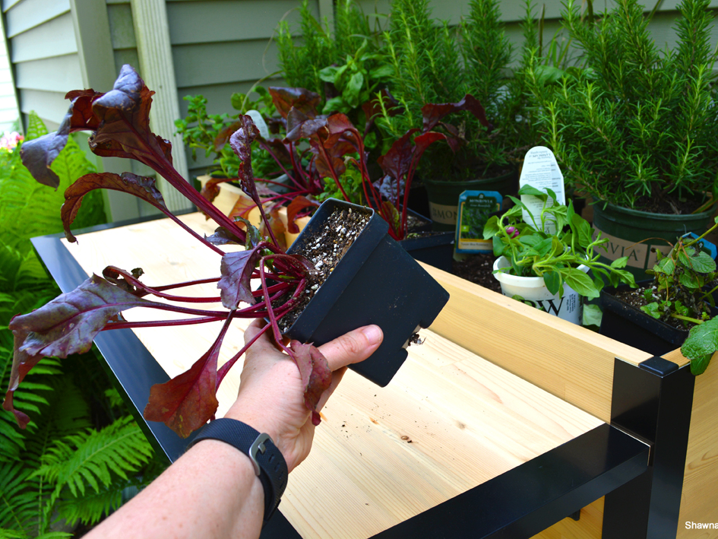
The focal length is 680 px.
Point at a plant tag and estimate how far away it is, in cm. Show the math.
Position in the image: (541, 180)
Edges: (540, 146), (545, 232)
Apparent size = √((545 - 540)² + (232 - 146)²) = 86 px
Physical size ≈ 10.3 cm
Distance = focal length × physical size / apparent size = 680 × 10.3 / 86 = 81.4 cm
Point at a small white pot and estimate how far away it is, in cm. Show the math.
Position in the image: (540, 293)
Edges: (494, 270), (580, 311)
Apparent size = √((580 - 494)² + (311 - 270)²) = 95 px
Physical size ≈ 10.9 cm
Distance = focal length × physical size / apparent size = 680 × 10.9 / 95 = 78.0 cm
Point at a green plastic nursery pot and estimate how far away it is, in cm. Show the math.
Position in the image: (643, 233)
Edges: (593, 237), (708, 227)
Apparent size = √((708 - 593)² + (237 - 227)²) = 115 px
Physical size ≈ 13.5 cm
Distance = focal length × physical size / apparent size = 680 × 13.5 / 115 = 79.8 cm
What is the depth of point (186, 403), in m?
0.488
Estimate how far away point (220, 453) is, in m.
0.462
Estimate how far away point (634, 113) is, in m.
0.804
